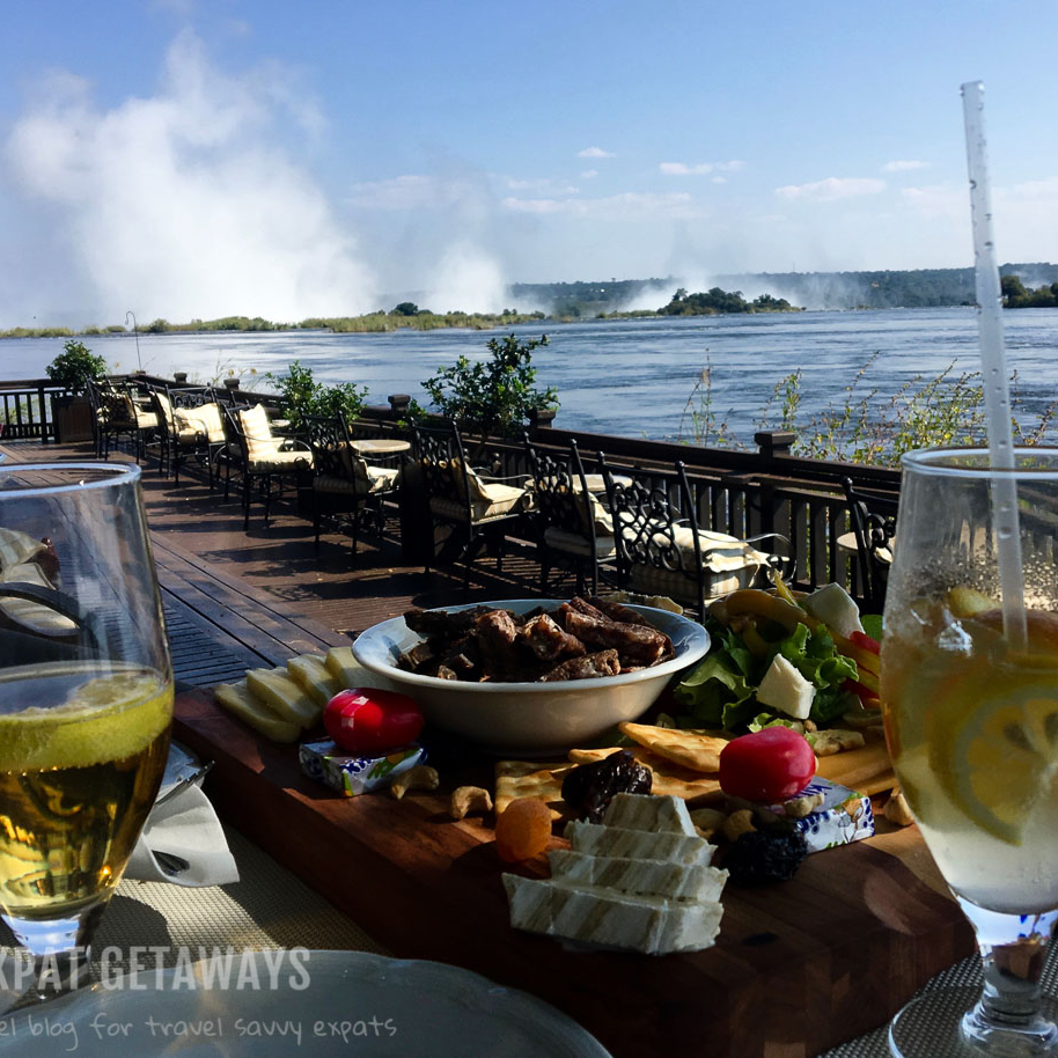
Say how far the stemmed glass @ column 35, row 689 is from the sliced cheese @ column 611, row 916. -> Around 19.1 cm
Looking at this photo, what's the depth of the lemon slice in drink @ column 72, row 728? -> Around 42.5 cm
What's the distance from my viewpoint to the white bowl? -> Around 66.2 cm
